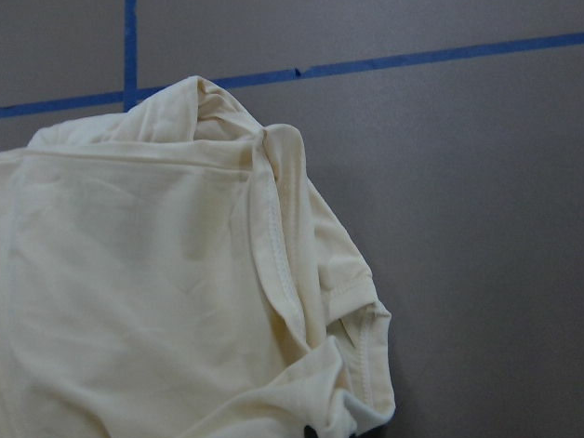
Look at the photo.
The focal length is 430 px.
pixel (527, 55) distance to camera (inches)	12.7
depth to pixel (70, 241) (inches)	10.5
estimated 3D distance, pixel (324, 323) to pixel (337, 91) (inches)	6.7
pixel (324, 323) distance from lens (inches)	9.9
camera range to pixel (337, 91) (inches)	12.6
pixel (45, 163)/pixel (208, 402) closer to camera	pixel (208, 402)
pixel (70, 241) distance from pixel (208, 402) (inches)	5.1
